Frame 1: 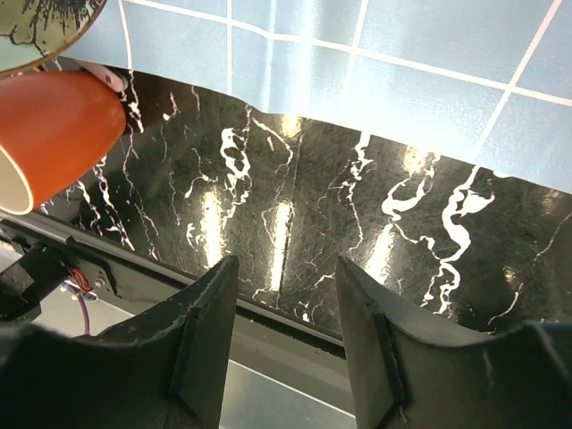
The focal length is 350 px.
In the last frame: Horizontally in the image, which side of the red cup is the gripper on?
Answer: right
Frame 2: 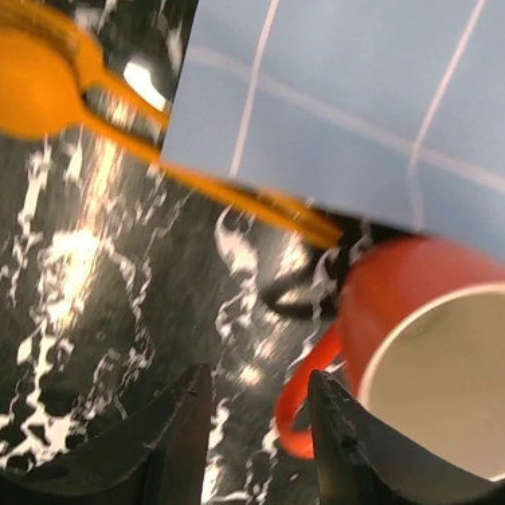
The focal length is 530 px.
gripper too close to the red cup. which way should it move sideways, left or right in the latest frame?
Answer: left
